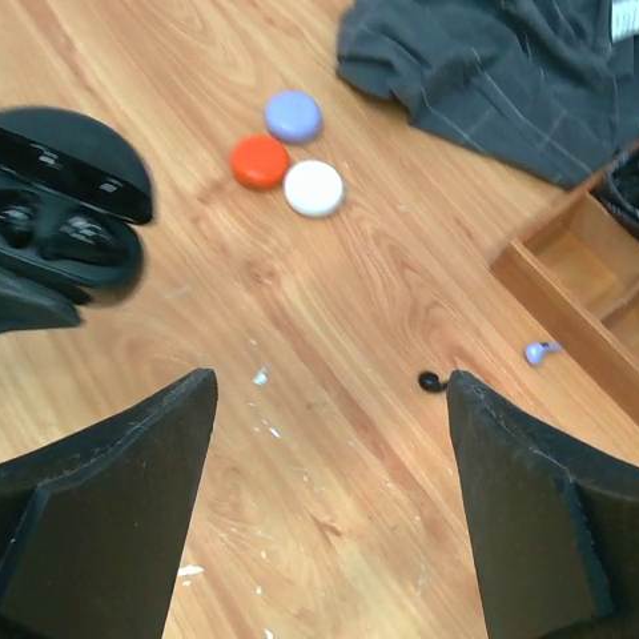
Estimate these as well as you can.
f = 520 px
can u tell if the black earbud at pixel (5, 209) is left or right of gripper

Left.

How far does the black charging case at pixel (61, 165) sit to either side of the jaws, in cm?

Left 6.6 centimeters.

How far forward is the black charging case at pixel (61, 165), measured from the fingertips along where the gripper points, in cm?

Approx. 2.9 centimeters.

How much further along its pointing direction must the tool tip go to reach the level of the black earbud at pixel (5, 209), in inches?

Approx. 0.9 inches.

